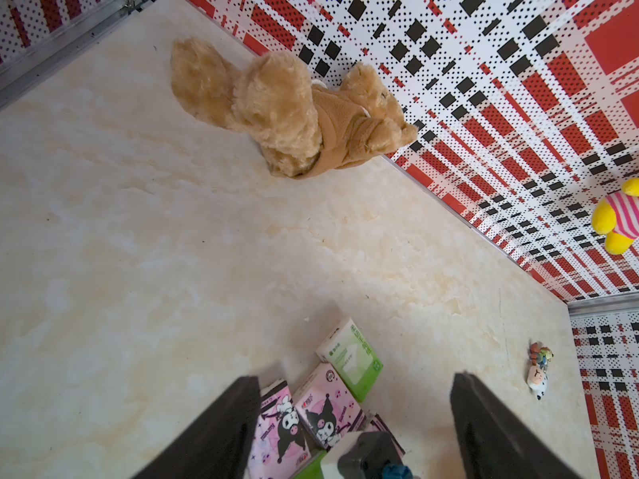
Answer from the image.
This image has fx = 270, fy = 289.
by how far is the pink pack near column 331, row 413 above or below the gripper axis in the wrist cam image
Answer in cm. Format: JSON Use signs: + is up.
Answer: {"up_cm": -19.6}
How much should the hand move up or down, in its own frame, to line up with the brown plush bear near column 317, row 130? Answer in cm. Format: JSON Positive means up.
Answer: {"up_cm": 5.2}
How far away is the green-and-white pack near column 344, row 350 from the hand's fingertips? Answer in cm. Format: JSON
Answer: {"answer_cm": 23.1}
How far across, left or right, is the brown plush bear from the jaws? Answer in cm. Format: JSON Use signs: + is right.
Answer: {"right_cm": -3.9}
